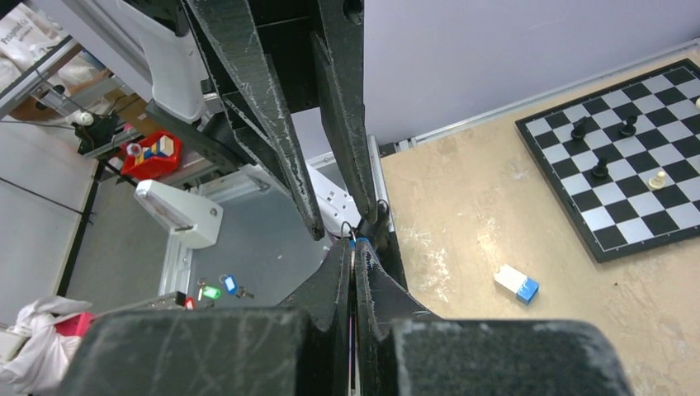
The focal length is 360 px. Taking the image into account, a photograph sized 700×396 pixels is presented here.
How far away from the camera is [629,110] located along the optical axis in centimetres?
64.7

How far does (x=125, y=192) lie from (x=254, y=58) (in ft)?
9.464

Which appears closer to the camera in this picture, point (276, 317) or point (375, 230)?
point (276, 317)

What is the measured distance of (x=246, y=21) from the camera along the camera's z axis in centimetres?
12.3

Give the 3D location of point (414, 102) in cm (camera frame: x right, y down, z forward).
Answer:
(12.8, -22.1, 78.8)

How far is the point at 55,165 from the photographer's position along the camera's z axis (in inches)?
95.59

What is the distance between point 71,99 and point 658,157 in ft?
4.237

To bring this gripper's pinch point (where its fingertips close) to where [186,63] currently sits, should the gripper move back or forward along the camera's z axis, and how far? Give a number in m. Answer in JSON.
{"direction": "forward", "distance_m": 0.191}

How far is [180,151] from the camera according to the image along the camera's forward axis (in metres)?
1.147

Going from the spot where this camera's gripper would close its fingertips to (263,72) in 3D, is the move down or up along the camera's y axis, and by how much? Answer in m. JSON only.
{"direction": "up", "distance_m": 0.073}

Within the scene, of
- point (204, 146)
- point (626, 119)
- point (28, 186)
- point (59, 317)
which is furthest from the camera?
point (28, 186)

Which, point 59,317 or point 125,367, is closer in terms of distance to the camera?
point 125,367

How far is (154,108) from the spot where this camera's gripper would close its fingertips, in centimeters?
39.4

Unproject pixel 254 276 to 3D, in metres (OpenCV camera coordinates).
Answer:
(-0.223, 0.161, 0.783)

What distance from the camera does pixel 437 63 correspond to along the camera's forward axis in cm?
71.2

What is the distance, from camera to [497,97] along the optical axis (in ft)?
2.594

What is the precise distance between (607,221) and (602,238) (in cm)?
3.2

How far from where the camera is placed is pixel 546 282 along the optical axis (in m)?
0.571

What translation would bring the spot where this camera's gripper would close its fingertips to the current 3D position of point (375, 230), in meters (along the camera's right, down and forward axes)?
(0.031, 0.018, 0.427)

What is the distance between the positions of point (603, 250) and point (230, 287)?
697mm

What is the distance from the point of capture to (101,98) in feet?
3.113

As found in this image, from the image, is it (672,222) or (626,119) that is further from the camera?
(626,119)

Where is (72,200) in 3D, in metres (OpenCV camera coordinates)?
(-1.970, -0.015, 2.453)

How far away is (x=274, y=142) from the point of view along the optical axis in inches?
5.18

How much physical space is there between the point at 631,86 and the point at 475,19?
1.065ft

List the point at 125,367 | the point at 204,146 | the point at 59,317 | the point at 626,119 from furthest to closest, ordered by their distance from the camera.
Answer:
the point at 59,317 → the point at 626,119 → the point at 204,146 → the point at 125,367

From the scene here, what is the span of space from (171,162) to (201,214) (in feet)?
1.237
